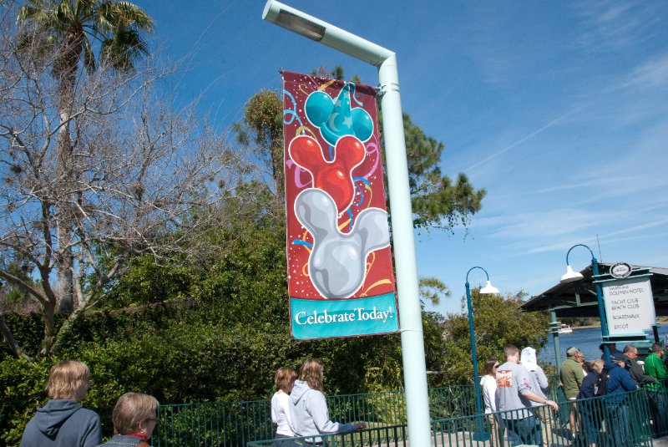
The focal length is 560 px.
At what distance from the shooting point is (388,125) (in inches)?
157

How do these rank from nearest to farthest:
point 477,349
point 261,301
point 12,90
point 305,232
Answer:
point 305,232 → point 12,90 → point 261,301 → point 477,349

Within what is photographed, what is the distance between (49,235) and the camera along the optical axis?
10.1m

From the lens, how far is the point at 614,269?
10.2 meters

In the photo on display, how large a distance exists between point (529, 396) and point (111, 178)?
26.5ft

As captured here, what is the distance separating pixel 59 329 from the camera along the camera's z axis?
11.2 metres

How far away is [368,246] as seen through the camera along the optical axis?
3.75 m

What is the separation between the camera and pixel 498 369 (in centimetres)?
769

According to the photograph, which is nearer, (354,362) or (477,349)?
(354,362)

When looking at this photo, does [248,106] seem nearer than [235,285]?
No

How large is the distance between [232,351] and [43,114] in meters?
5.74

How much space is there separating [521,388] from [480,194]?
1022 centimetres

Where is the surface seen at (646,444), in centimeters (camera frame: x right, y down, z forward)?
(479, 338, 864)

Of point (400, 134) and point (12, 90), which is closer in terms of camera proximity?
point (400, 134)

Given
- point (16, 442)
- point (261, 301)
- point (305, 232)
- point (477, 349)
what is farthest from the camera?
point (477, 349)

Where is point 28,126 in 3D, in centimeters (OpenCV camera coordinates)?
(-536, -170, 991)

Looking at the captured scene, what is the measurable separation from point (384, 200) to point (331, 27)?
1249 mm

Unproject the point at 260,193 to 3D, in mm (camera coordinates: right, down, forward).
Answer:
(-2155, -886, 16641)

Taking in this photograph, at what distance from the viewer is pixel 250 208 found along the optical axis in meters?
15.1

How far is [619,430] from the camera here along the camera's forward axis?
8.12m

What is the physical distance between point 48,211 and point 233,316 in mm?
4991

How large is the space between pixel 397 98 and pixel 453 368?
15.1 meters

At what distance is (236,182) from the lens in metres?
12.9
